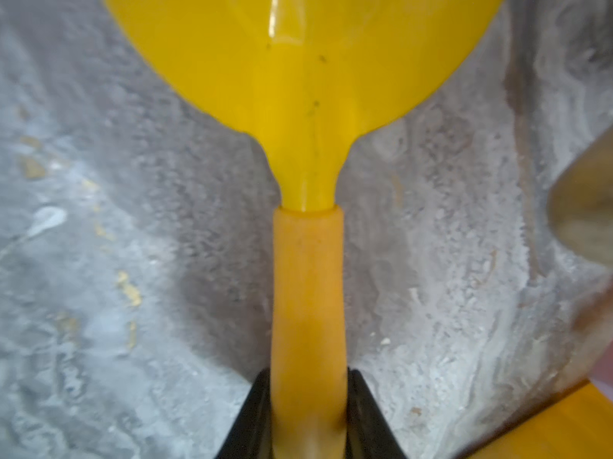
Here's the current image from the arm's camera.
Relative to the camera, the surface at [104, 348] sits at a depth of 7 centimeters.
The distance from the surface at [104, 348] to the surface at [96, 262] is 3 centimeters.
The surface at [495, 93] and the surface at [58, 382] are 15 centimeters apart.
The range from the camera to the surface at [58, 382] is 8 centimeters.
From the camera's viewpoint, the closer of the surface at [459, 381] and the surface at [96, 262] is the surface at [96, 262].
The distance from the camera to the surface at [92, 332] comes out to 7 centimeters.
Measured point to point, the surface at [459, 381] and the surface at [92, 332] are 15 centimeters apart.
